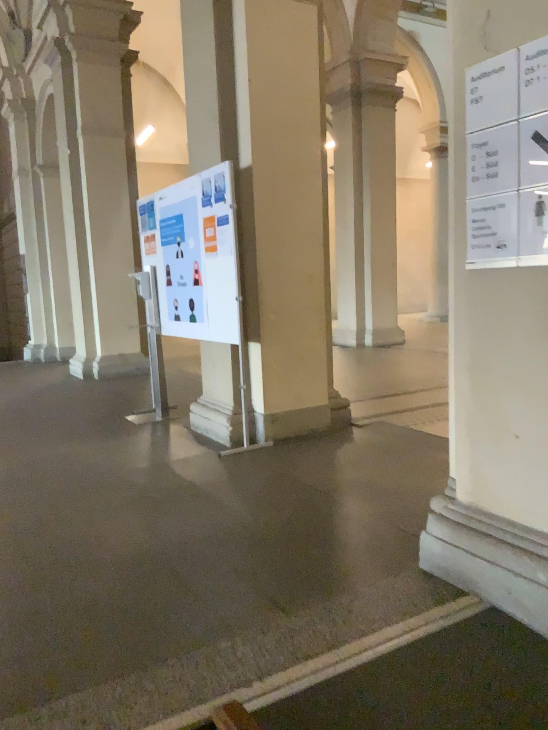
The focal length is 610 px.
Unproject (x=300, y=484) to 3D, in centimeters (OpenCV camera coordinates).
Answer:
(15, 73, 345)

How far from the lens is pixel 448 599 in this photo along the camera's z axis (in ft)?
6.99

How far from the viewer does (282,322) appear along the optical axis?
4316 mm

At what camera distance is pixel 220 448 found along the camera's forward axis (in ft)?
14.2

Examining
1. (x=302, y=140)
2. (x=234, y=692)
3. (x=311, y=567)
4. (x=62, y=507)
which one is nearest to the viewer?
(x=234, y=692)

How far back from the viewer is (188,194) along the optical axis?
15.3 feet

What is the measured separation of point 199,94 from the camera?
434 cm

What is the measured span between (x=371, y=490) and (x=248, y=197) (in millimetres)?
2165

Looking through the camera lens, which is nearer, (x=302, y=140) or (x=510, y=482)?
(x=510, y=482)

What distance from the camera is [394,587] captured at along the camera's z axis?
224 cm

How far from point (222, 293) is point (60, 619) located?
263cm

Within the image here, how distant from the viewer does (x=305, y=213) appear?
4.35m

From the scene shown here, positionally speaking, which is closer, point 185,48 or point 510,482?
point 510,482

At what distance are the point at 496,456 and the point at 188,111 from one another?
3455mm

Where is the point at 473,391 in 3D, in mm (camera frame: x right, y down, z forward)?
(732, 123, 2219)

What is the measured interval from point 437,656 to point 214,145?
11.9ft

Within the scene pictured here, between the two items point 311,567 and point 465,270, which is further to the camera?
point 311,567

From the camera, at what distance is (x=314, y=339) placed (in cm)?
448

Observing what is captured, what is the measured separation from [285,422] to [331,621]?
2.41m

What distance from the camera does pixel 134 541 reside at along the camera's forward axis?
9.00 feet

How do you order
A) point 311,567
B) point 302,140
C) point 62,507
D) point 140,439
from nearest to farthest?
point 311,567
point 62,507
point 302,140
point 140,439

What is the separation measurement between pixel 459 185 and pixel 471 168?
68 millimetres

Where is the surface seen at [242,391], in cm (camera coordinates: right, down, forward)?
(-21, 23, 422)
